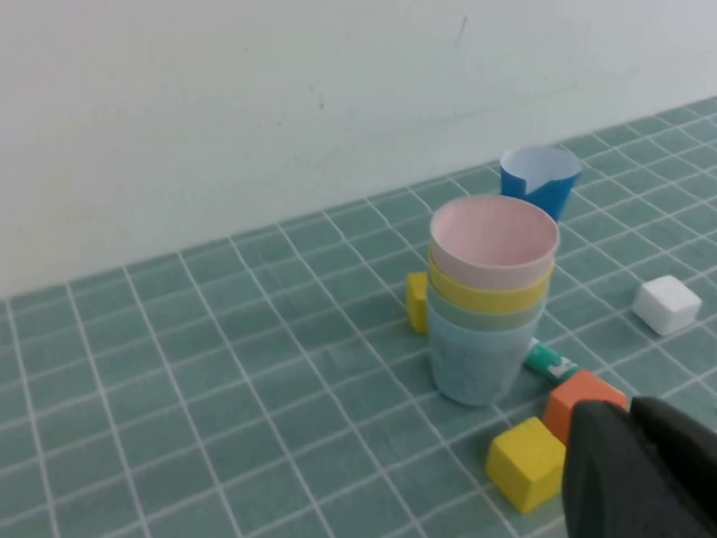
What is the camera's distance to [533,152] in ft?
1.704

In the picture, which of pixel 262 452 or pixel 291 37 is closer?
pixel 262 452

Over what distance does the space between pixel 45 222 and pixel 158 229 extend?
0.306ft

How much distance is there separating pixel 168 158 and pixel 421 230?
24.3cm

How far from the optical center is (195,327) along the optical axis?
554 millimetres

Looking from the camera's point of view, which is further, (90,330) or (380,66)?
(380,66)

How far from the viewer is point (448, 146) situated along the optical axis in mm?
729

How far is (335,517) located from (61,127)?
35.9cm

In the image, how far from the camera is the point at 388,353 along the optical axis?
528mm

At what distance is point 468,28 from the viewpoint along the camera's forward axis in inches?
25.91

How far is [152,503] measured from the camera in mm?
426

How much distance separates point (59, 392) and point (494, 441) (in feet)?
1.025

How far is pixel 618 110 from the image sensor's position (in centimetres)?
82.4

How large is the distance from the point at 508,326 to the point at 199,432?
0.221m

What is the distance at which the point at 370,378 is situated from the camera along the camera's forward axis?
19.95 inches

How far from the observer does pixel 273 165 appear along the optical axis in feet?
2.100

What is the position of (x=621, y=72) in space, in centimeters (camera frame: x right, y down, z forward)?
(29.8, -23.6, 79.0)

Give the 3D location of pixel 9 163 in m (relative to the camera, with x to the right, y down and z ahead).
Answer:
(-0.270, -0.088, 0.528)

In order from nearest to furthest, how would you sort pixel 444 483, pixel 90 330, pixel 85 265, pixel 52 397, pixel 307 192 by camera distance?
pixel 444 483 → pixel 52 397 → pixel 90 330 → pixel 85 265 → pixel 307 192

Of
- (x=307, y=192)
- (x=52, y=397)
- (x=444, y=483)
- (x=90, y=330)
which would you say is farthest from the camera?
(x=307, y=192)

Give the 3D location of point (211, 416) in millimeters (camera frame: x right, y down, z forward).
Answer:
(-106, 98, 481)

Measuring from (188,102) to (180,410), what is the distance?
0.254m

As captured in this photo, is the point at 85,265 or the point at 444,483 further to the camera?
the point at 85,265
